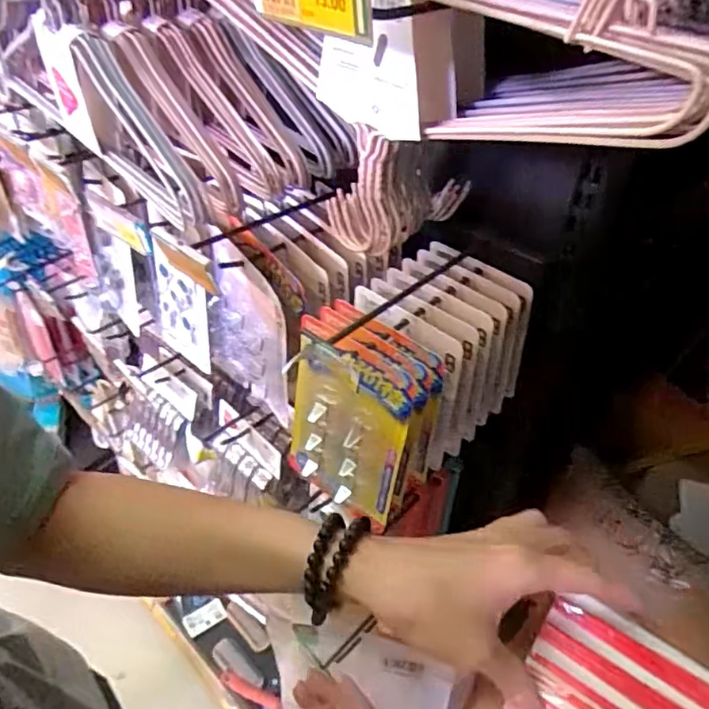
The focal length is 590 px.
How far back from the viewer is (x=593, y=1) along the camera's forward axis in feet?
0.906

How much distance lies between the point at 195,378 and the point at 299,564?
21.59 inches

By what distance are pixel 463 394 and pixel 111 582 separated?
1.081 feet

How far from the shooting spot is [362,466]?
515mm

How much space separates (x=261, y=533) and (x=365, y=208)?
0.266 meters

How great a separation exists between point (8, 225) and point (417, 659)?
115.1cm

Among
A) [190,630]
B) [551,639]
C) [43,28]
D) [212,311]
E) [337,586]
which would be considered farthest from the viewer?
[190,630]

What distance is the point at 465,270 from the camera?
1.846 feet

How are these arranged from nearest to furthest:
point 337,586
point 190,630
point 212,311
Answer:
point 337,586 → point 212,311 → point 190,630

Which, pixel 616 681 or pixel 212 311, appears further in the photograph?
pixel 212 311

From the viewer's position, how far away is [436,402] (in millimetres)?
506

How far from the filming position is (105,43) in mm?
499

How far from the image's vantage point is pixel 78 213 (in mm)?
748

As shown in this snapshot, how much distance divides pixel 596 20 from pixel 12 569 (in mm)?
479

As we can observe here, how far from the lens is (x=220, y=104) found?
53.8 centimetres

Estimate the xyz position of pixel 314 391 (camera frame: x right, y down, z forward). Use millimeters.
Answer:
(-34, 31, 511)

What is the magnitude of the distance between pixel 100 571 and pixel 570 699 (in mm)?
293

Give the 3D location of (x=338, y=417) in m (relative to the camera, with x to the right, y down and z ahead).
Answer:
(-0.013, 0.054, 0.509)

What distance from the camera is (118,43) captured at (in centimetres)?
51.0

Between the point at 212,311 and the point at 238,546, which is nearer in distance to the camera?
the point at 238,546

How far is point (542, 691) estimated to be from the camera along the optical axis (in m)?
0.352

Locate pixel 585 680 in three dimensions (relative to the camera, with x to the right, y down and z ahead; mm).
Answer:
(136, 191, 354)
